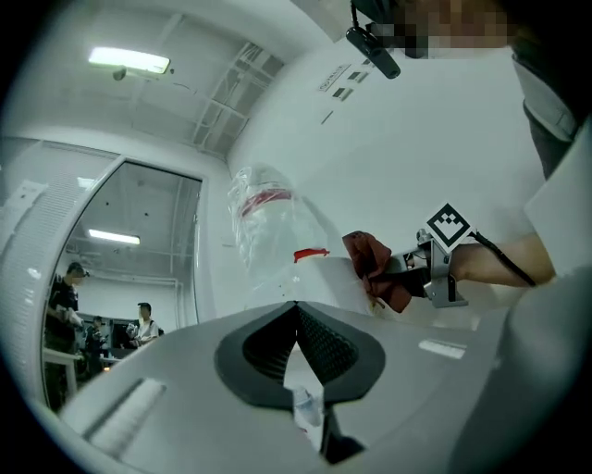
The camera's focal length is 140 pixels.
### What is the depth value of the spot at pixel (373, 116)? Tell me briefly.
Close to 38.8 cm.

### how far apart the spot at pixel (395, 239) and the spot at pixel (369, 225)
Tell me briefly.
About 8.3 cm apart.

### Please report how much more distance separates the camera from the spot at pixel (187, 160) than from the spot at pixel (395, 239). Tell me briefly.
Around 95.2 cm, I think.

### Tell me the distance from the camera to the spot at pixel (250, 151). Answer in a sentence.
Its depth is about 113.7 cm.

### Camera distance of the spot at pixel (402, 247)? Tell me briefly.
Roughly 30.8 cm from the viewpoint.

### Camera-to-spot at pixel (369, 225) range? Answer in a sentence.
That's 38.0 cm.

